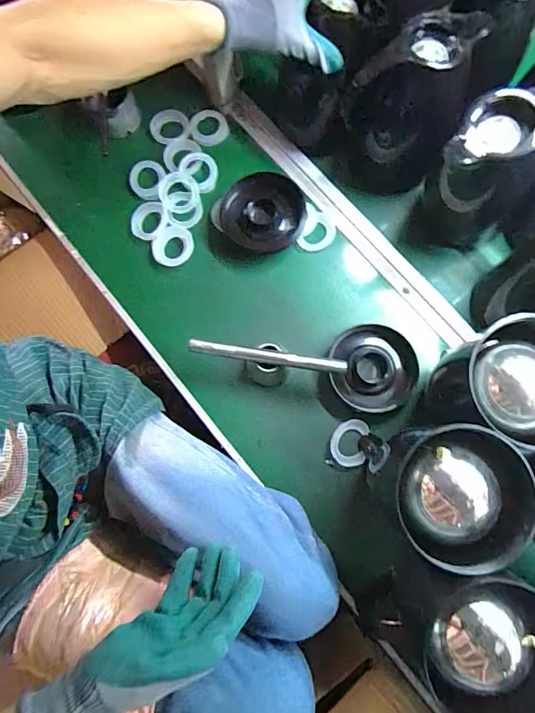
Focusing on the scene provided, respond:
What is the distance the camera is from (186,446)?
512 mm

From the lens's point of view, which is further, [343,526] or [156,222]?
[156,222]

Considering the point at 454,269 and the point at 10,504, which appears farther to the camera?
the point at 454,269

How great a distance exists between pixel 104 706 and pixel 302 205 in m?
0.580

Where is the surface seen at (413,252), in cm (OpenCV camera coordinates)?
(22.9, -16.3, 65.9)

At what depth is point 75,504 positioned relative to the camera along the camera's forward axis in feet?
1.550

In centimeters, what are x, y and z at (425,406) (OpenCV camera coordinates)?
(20.7, 6.5, 55.2)

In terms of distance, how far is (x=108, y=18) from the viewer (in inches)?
14.66

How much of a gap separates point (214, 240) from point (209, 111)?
0.212 meters

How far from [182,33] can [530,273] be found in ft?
1.528

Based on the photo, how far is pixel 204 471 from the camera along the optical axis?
19.10 inches

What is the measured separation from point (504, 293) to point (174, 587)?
52.2 centimetres

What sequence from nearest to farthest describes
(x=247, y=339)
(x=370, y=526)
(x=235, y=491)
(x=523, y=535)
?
(x=523, y=535) → (x=235, y=491) → (x=370, y=526) → (x=247, y=339)

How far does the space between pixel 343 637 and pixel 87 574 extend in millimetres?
322

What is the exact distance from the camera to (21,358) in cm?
51.7

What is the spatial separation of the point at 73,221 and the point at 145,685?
60.4 cm

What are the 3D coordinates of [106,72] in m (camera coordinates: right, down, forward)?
(-0.150, -0.265, 0.393)

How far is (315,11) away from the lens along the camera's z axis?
473 mm

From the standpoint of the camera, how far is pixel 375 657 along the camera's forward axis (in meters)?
0.509

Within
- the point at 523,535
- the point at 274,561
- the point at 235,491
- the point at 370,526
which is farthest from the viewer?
the point at 370,526

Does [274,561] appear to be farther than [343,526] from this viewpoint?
No

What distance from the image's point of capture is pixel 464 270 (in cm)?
63.4

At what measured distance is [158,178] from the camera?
2.124ft
